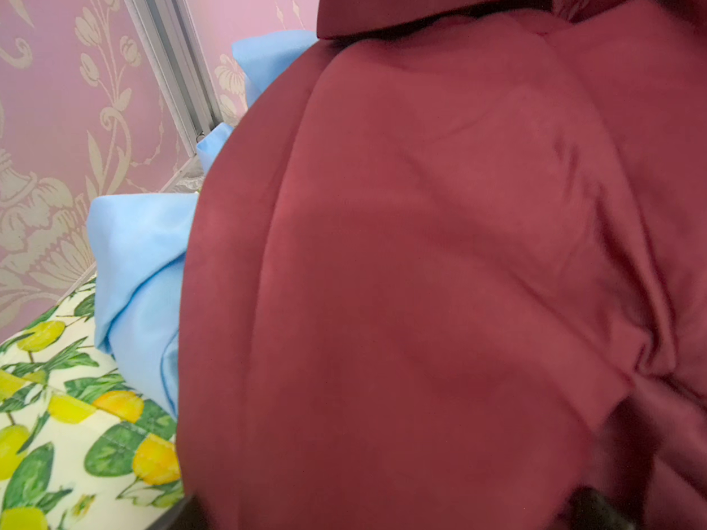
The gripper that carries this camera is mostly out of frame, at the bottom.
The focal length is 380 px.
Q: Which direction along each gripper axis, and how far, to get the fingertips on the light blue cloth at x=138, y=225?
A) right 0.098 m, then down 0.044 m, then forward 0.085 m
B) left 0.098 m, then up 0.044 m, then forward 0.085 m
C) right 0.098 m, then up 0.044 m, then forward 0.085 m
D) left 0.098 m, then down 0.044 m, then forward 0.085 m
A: B)
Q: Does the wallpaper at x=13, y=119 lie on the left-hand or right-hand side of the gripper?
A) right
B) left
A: B)
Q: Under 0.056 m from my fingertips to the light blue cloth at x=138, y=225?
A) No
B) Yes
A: A)
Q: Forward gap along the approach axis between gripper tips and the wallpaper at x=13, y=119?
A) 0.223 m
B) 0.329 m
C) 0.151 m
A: A)
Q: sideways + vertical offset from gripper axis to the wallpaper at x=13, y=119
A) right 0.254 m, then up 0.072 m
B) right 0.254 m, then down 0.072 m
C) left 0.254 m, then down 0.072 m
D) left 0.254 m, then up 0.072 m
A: D)
